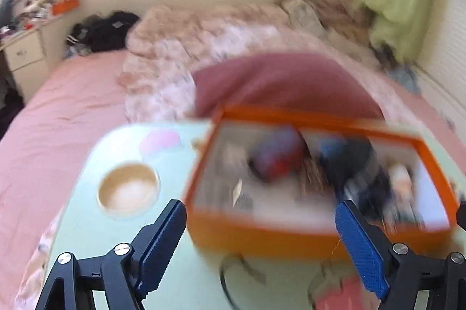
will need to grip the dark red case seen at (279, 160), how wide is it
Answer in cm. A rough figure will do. about 6 cm
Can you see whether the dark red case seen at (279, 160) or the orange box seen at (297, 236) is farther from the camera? the dark red case
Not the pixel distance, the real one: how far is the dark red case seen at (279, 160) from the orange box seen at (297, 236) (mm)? about 80 mm
